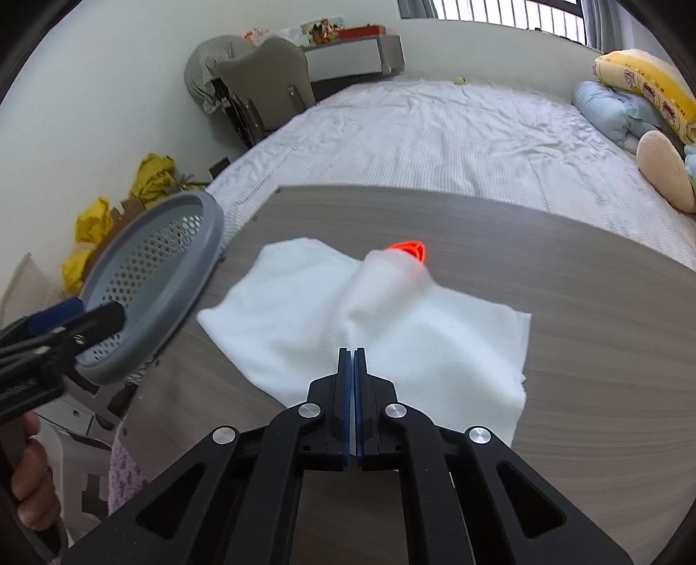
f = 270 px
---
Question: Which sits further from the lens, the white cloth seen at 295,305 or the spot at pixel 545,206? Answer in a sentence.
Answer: The more distant is the spot at pixel 545,206.

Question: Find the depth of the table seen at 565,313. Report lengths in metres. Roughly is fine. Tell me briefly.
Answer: Estimated at 0.13 meters.

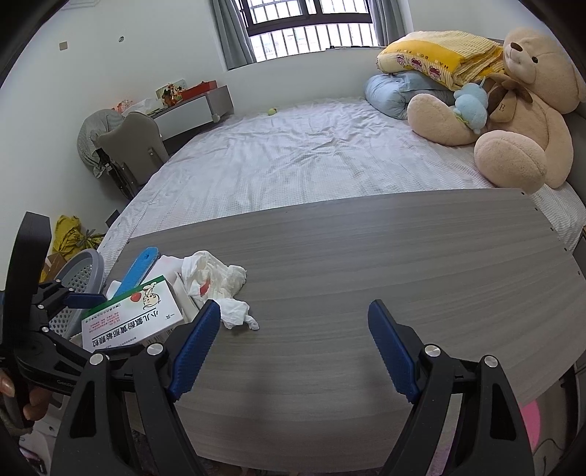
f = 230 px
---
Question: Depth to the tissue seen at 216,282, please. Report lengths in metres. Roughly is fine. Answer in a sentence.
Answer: The tissue seen at 216,282 sits about 0.22 meters away.

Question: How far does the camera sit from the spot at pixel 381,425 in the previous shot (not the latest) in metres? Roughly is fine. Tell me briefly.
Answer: About 0.07 meters from the camera.

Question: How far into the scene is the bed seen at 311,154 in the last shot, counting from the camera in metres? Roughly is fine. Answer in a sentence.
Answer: Its depth is about 0.66 meters.

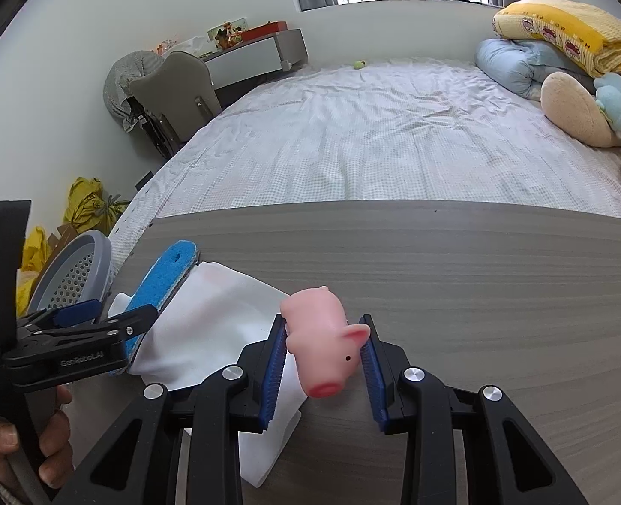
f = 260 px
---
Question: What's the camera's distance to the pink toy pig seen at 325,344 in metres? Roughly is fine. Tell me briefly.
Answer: Depth: 0.10 meters.

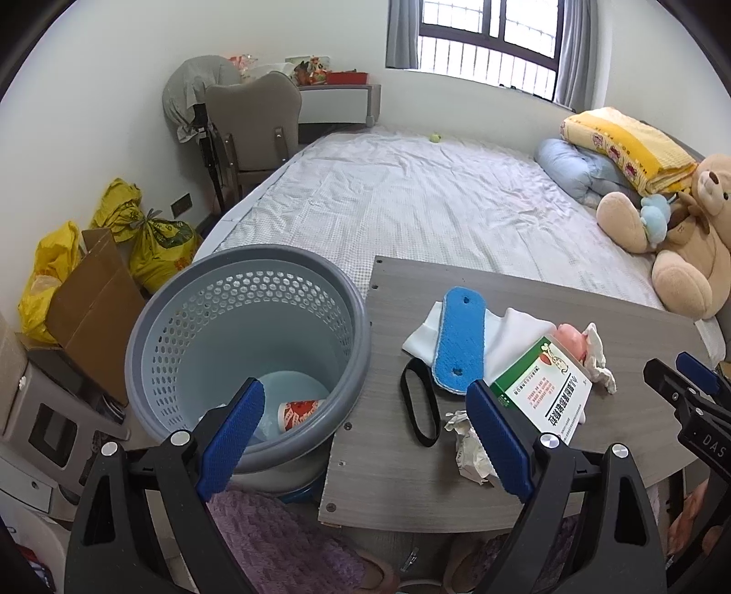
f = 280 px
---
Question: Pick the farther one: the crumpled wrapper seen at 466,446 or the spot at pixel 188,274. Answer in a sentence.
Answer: The more distant is the spot at pixel 188,274.

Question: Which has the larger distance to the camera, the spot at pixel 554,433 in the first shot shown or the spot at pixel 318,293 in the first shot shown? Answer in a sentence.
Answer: The spot at pixel 318,293 in the first shot shown is more distant.

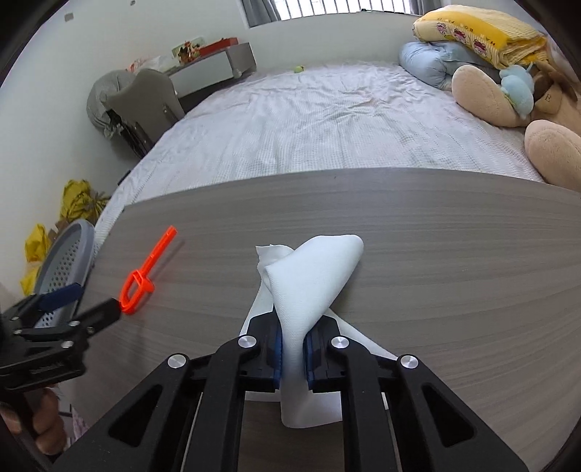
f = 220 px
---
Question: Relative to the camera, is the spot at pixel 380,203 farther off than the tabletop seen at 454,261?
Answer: Yep

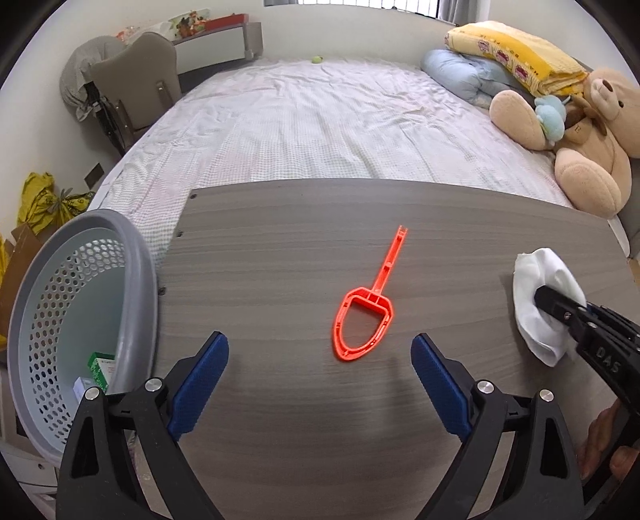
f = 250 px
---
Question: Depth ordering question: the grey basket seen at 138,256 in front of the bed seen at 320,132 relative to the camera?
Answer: Yep

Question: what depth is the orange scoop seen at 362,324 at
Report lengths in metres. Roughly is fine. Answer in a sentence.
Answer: That's 0.15 meters.

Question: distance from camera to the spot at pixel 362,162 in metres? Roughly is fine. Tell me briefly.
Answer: About 0.40 meters from the camera.

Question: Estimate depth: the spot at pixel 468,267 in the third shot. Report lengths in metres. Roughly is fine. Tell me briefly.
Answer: 0.15 meters or so.

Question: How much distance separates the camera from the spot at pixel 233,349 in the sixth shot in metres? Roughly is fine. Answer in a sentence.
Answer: I'd estimate 0.14 meters.

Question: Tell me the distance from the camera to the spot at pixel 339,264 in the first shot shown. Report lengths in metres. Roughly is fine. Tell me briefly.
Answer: Looks like 0.19 meters.

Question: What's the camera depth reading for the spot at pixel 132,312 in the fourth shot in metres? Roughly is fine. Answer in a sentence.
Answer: The depth is 0.79 meters.

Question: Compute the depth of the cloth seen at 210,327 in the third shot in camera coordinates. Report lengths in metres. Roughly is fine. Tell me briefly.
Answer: Roughly 0.16 meters.

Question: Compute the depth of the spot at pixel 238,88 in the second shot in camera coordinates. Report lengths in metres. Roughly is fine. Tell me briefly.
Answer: 1.35 meters or so.

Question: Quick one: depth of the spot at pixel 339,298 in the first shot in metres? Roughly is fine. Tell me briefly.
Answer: Roughly 0.16 meters from the viewpoint.

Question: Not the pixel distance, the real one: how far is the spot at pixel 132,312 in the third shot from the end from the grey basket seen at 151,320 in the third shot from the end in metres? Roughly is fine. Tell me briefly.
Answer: 0.82 meters

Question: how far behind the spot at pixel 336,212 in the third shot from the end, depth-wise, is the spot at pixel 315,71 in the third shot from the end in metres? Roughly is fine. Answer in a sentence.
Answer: My estimate is 0.50 meters.

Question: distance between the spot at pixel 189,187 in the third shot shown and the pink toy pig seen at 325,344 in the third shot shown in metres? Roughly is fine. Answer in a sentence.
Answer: The distance is about 0.57 meters.

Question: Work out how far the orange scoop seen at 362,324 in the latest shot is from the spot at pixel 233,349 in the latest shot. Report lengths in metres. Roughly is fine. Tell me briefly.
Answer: 0.08 meters or so.

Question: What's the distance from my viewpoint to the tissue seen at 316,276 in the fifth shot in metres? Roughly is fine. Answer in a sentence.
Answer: It's 0.11 meters away.

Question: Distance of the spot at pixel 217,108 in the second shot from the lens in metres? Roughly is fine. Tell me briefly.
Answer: Estimated at 1.17 meters.

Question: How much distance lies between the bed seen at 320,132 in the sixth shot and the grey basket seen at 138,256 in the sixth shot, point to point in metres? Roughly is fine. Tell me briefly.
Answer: 0.44 meters

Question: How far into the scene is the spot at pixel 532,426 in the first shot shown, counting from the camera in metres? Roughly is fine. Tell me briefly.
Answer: About 0.10 meters from the camera.

